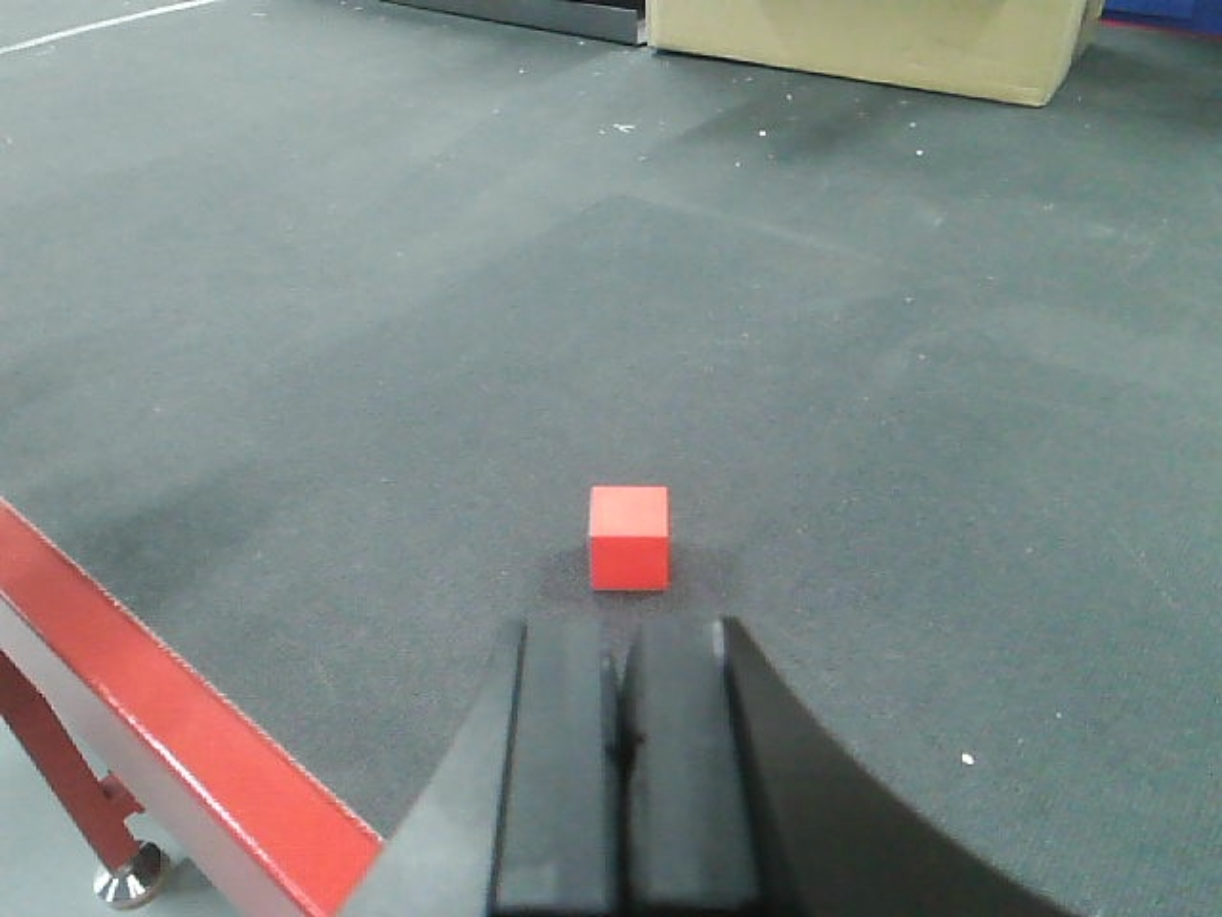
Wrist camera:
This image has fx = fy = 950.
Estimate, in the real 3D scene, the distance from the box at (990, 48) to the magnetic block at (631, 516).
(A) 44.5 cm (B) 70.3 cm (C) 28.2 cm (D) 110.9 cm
B
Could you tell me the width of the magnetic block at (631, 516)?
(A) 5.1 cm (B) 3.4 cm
B
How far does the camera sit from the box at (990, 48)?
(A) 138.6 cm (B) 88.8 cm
B
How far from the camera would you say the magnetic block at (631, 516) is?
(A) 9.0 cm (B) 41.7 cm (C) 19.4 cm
B
